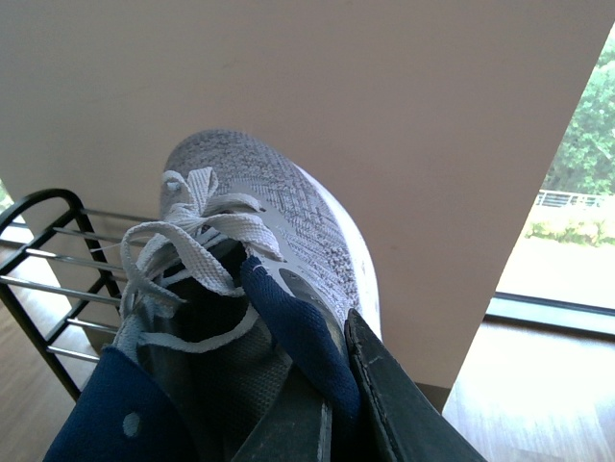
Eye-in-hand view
in the picture how much farther away the point at (x=539, y=369) is than the point at (x=343, y=38)
Report lengths in inches. Use a full sentence. The front-to-back separation from the point at (x=343, y=38) back to the point at (x=539, y=369) is 27.2 inches.
What's the depth of the grey knit sneaker located at (x=280, y=202) in this frame, in inches? Use a full sentence. Looking through the camera, the grey knit sneaker located at (x=280, y=202) is about 5.8 inches away.
which one closer to camera, the point at (x=496, y=344) or the point at (x=437, y=15)? Use a full sentence. From the camera's viewpoint, the closer of the point at (x=496, y=344) and the point at (x=437, y=15) is the point at (x=437, y=15).
